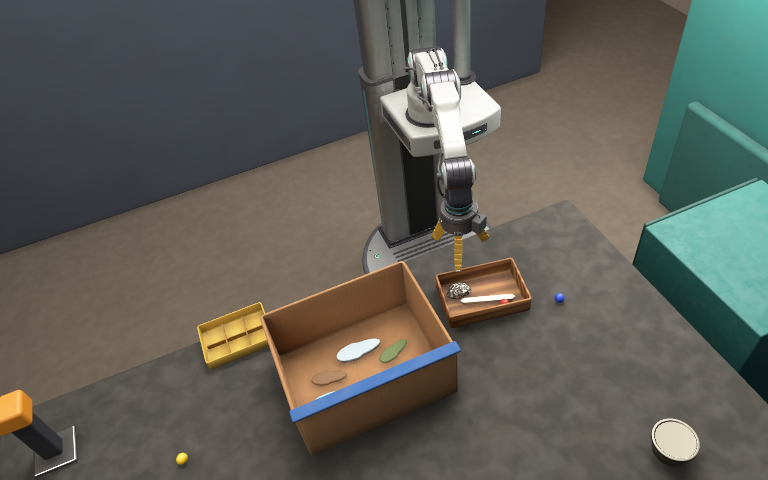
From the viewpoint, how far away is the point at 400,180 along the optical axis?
226.2 centimetres

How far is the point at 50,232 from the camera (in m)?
3.087

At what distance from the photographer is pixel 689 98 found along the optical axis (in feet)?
8.108

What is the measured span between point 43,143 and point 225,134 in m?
0.824

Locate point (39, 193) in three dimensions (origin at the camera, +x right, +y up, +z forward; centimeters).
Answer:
(-166.4, 22.5, 292.5)

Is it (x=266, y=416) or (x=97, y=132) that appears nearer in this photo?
(x=266, y=416)

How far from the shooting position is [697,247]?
68.54 inches

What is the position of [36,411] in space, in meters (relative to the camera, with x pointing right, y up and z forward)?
(-0.883, -0.436, 1.540)

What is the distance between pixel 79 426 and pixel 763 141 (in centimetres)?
239.7

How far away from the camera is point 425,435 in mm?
1388

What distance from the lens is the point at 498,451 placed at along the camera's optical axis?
134.5 cm

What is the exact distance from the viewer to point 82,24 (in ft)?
8.239

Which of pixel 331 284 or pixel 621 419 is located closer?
pixel 621 419

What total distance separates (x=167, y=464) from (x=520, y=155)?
234.7 centimetres

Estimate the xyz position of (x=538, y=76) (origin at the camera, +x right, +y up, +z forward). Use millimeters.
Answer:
(929, 984, 3644)

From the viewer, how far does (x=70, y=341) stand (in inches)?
103.80

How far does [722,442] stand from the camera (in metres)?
1.307

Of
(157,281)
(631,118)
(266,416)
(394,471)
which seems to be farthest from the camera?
(631,118)

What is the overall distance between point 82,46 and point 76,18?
0.121m

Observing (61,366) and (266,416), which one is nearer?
(266,416)

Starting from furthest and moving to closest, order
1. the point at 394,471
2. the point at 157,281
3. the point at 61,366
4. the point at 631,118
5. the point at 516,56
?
the point at 516,56 > the point at 631,118 > the point at 157,281 > the point at 61,366 > the point at 394,471

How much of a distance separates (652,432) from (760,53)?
151.5 cm

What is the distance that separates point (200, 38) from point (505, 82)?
5.852 feet
